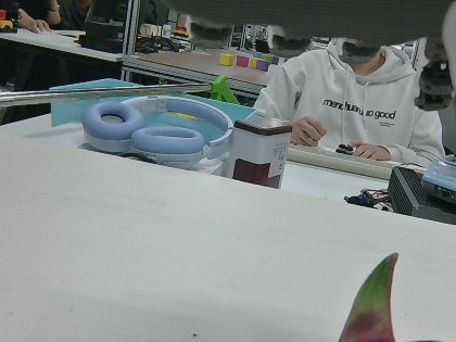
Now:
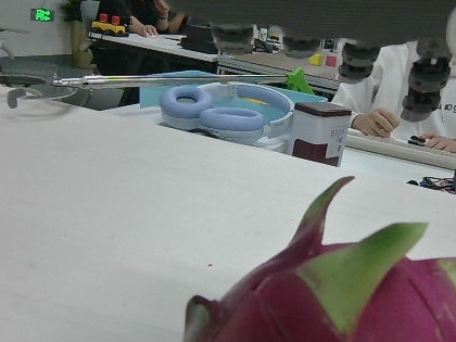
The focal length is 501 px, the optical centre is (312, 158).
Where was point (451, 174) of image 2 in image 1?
[384, 184]
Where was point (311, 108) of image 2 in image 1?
[252, 126]
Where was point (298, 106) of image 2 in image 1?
[237, 124]
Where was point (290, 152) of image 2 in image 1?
[231, 173]
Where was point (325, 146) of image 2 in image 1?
[268, 165]
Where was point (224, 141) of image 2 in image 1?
[163, 167]
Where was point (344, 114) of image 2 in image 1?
[286, 131]
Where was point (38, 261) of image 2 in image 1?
out of view
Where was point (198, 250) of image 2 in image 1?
[174, 316]
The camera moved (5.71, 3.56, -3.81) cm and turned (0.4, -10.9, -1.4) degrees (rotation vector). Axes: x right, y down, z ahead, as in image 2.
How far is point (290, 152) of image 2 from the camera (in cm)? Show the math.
In image 1: (231, 173)
Lens distortion: small
Without the rotation = (231, 173) rotated by (-0.4, 10.9, 1.4) degrees = (327, 176)
Shift in x = 327 - 290 = 37 px
Pixels from centre = 327 - 312 = 15 px
Depth = (focal length * move right - pixels from centre * move ahead) / shift = (501 * 5.71 - 15 * (-3.81)) / 37 = (2860.71 - (-57.15)) / 37 = 2917.86 / 37 = 78.9 cm
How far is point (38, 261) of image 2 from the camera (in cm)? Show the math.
In image 1: out of view, so can't triangulate
Depth by eye ≈ 32.5 cm
